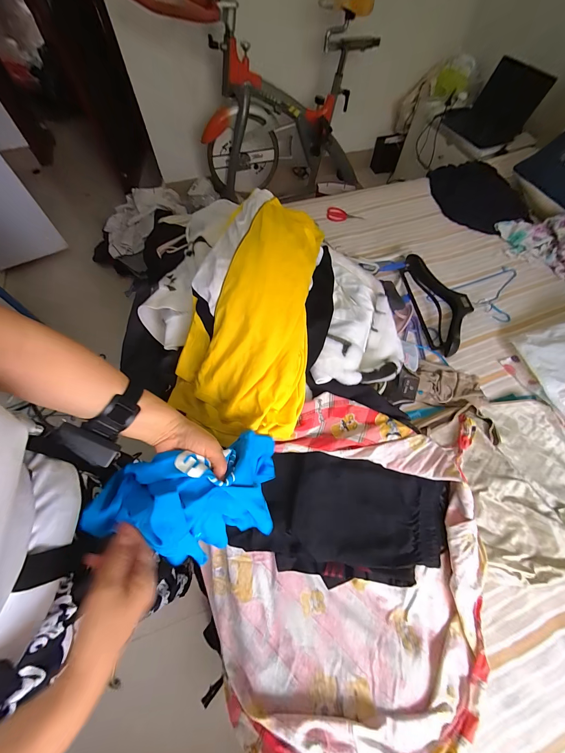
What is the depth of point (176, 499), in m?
0.34
